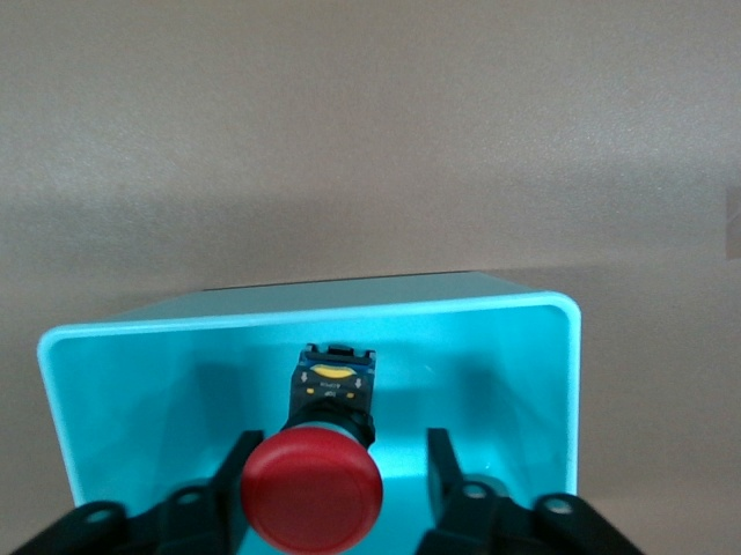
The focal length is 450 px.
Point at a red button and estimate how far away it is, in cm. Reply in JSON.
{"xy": [313, 488], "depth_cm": 11.5}
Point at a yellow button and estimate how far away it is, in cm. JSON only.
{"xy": [336, 372], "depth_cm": 15.2}
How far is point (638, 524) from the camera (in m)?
0.207
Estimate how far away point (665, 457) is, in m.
0.200
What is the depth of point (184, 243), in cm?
18.1
